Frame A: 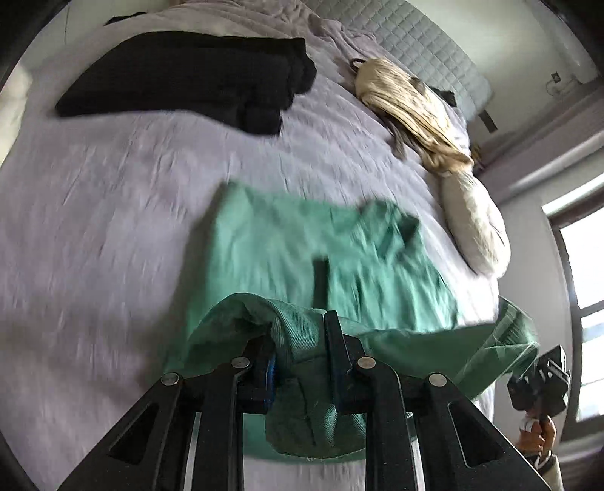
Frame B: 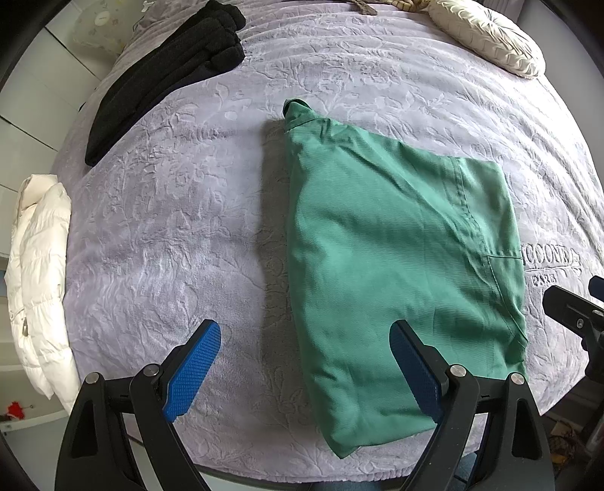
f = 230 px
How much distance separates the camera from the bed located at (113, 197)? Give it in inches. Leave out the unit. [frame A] 7.5
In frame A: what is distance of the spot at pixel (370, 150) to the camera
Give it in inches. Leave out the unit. 18.4
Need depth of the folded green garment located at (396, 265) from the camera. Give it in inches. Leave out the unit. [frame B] 7.8
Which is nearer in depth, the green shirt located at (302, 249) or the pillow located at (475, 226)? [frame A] green shirt
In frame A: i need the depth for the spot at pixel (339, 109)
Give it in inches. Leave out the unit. 18.6
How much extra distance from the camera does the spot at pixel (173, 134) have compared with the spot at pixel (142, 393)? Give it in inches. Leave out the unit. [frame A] 3.3
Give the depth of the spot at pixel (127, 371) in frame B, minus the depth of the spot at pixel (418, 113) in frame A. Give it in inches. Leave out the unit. -11.9
